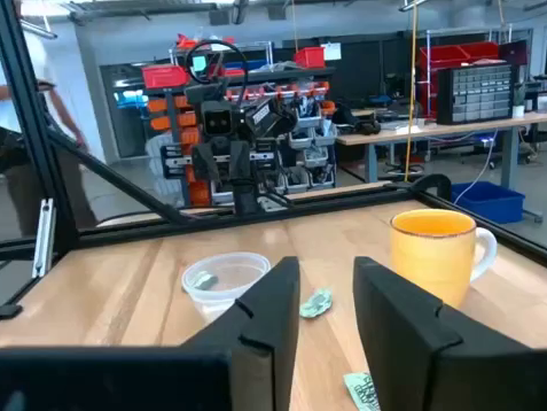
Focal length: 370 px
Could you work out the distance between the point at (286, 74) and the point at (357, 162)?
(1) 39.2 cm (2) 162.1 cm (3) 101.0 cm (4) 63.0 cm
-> 2
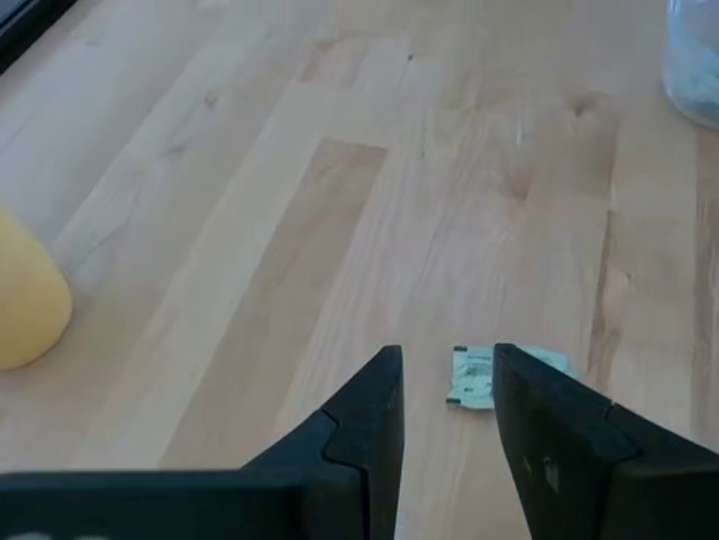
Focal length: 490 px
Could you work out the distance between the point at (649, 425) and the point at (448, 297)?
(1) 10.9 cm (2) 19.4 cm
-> 2
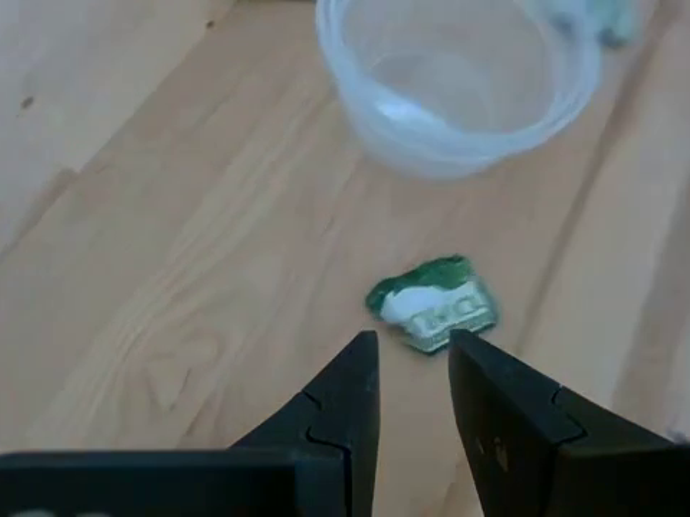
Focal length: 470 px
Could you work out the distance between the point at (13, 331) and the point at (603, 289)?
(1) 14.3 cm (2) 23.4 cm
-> 2
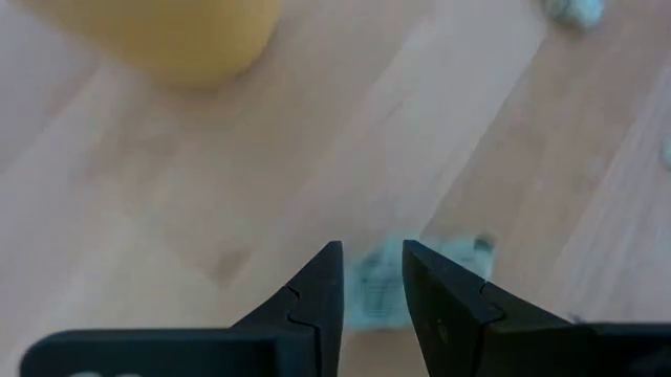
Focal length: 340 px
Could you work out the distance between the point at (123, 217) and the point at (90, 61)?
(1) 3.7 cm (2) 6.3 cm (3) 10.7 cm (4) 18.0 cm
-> 2
